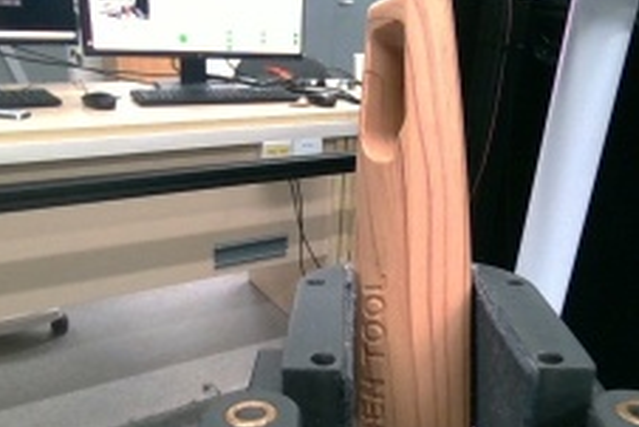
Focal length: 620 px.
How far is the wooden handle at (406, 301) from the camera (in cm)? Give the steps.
True size ≈ 1.7 cm
Edge pixels: (357, 301), (470, 301)
Size in the image = 470 - 357 = 113 px
Distance = focal length × true size / size in the image = 620 × 1.7 / 113 = 9.3 cm
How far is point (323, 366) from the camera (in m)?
0.078
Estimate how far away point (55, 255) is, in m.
1.343
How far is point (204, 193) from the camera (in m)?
1.462
